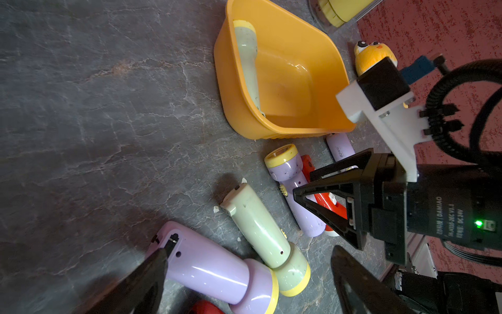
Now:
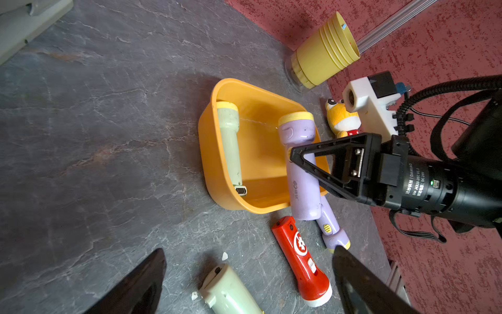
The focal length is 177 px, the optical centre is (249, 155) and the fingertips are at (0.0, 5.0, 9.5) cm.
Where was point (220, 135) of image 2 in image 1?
[238, 55]
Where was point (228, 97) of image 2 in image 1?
[245, 15]
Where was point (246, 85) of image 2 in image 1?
[264, 1]
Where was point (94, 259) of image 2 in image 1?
[123, 161]
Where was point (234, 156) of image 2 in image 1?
[252, 80]
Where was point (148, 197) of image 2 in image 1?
[168, 116]
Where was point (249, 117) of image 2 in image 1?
[267, 50]
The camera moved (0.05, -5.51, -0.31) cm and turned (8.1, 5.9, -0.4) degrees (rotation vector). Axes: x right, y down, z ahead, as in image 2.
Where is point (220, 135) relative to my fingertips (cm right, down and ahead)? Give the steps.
In image 1: (238, 55)
Lens distortion: small, but non-square pixels can throw off triangulation
Estimated depth ~ 18.8 cm
Right of the camera = (x - centre x) * depth / focal length = (220 - 249) * 18.8 / 177 = -3.1 cm
Down from the camera = (y - centre y) * depth / focal length = (135 - 155) * 18.8 / 177 = -2.1 cm
From the fingertips = (right, down, depth) - fingertips = (-3.1, -2.1, 18.8) - (0.0, 5.0, 9.5) = (-3.1, -7.1, 9.3) cm
If I closed now, would that point be between the fingertips? no
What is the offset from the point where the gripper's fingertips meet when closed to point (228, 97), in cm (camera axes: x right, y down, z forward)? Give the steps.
In image 1: (245, 15)
Lens distortion: small, but non-square pixels can throw off triangulation
Estimated depth ~ 25.4 cm
Right of the camera ~ -2.9 cm
Down from the camera ~ -7.9 cm
From the fingertips = (right, down, depth) - fingertips = (-2.9, -7.9, 25.4) - (0.0, 5.0, 9.5) = (-2.9, -12.9, 15.9) cm
If I closed now, would that point be between the fingertips? no
